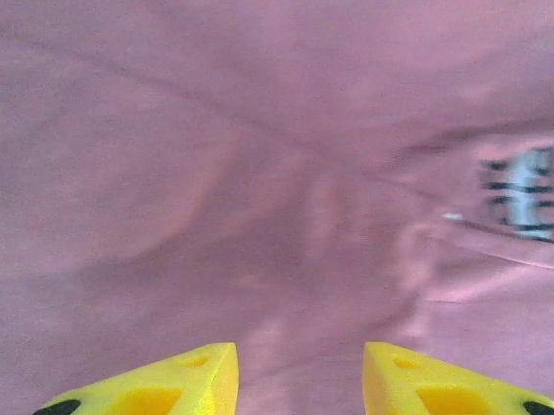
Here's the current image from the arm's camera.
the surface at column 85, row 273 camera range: 0.132 m
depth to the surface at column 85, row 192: 0.131 m
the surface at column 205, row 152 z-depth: 0.134 m
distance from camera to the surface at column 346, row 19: 0.138 m
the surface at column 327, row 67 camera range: 0.138 m
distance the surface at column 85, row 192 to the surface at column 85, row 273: 0.027 m
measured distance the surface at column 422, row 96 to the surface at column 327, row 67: 0.038 m
